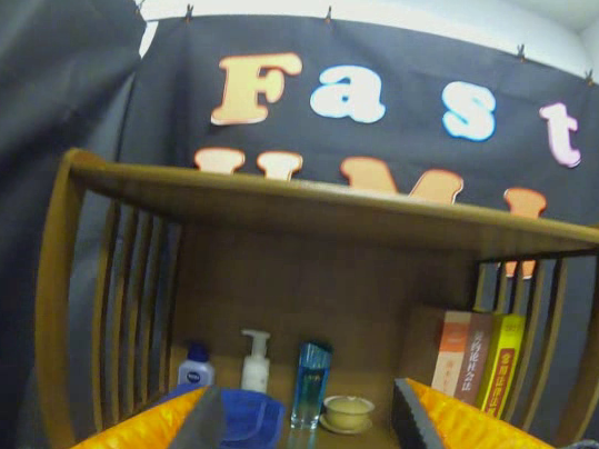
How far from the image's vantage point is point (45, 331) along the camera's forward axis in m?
0.281

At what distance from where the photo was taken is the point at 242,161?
3.718 feet

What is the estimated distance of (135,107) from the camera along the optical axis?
1.192 meters

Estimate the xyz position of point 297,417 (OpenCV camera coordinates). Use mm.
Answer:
(-7, 397, 569)

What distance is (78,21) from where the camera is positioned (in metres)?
0.785

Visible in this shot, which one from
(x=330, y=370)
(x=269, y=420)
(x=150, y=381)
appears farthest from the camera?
(x=330, y=370)

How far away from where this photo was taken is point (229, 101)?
1.183 meters

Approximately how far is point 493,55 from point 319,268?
131.2 centimetres

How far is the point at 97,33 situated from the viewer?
914mm

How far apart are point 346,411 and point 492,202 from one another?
88.8 centimetres

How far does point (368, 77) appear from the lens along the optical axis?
1.188m

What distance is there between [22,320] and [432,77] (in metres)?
1.598

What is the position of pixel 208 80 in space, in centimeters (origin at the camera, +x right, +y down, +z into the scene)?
(-33.3, -60.6, 120.6)

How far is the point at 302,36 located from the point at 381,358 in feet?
4.252

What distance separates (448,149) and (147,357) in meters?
1.089

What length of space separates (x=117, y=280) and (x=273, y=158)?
30.37 inches

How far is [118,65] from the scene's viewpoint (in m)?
1.094

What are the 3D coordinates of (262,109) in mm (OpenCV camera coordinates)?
(-125, -447, 1171)

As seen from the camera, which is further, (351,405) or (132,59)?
(132,59)

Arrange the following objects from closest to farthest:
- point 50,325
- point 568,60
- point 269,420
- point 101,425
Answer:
point 50,325
point 101,425
point 269,420
point 568,60

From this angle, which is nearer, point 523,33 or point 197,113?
point 197,113

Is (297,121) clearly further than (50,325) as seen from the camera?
Yes

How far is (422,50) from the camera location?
1.212 meters
